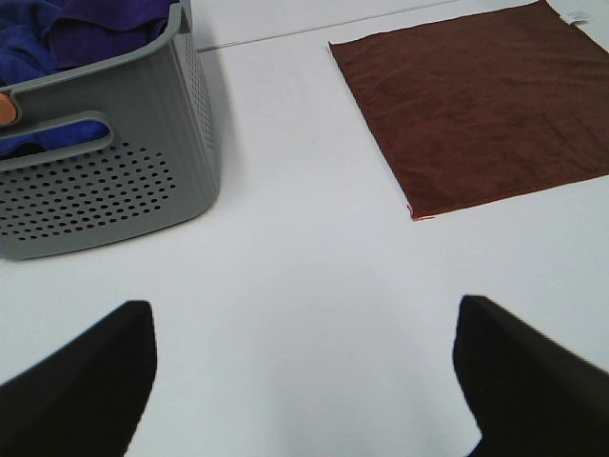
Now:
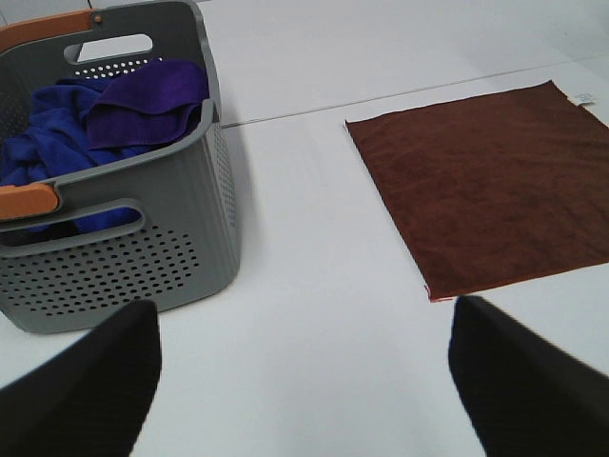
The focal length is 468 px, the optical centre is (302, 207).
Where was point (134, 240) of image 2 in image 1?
[104, 158]
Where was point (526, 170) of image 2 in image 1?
[514, 90]
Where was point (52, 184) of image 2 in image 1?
[8, 92]
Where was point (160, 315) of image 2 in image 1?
[138, 241]
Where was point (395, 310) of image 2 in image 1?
[377, 230]
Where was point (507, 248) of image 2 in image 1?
[492, 167]
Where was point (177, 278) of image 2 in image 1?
[153, 200]
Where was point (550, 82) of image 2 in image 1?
[542, 0]
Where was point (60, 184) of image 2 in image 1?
[16, 92]
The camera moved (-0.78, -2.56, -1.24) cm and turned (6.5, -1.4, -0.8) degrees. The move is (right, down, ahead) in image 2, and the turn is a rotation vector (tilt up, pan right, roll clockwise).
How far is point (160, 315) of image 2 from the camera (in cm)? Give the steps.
Match in image 1: (138, 241)
Lens distortion: small
Without the rotation = (138, 241) rotated by (-6.5, 1.4, 0.8) degrees = (148, 292)
Disparity in y = 292 − 315 = -23 px
Pixels from centre = 292 − 207 = 85 px
Depth = (focal length × move down − pixels from centre × move ahead) ÷ disparity = (468 × (-2.56) − 85 × (-1.24)) ÷ (-23) = (-1198.08 − (-105.4)) ÷ (-23) = -1092.68 ÷ (-23) = 47.5 cm
